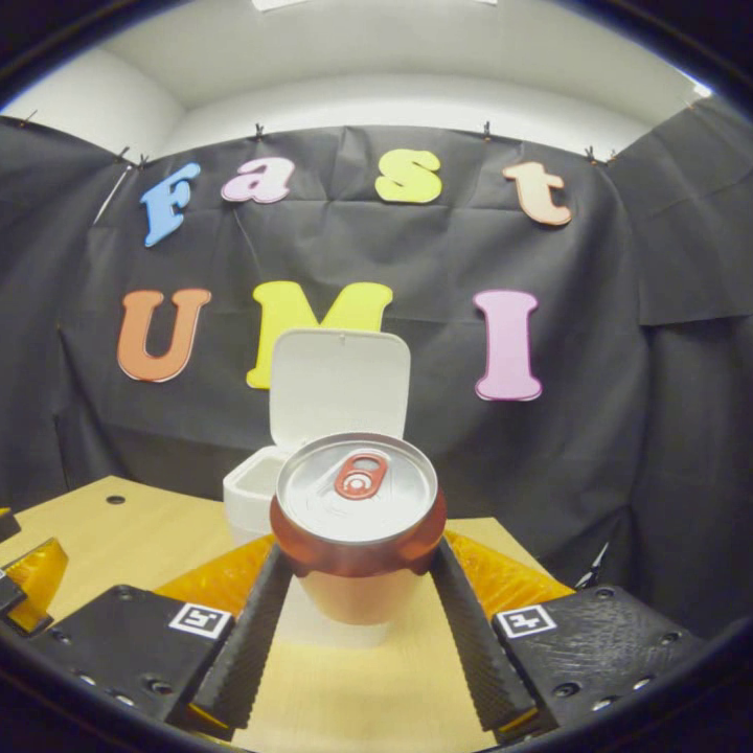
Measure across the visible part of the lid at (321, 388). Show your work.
Real size ≈ 19.4 cm
Opposite edges: (270, 388), (408, 388)
Size in pixels = 408 − 270 = 138 px
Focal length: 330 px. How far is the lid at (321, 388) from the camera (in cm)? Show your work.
Distance from the camera = focal length × real size ÷ size in pixels = 330 × 19.4 ÷ 138 = 46.4 cm
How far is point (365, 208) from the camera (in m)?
0.791
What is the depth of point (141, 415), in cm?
78.9
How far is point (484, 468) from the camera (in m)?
0.768
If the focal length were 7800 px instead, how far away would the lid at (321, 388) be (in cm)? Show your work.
Distance from the camera = focal length × real size ÷ size in pixels = 7800 × 19.4 ÷ 138 = 1096.5 cm
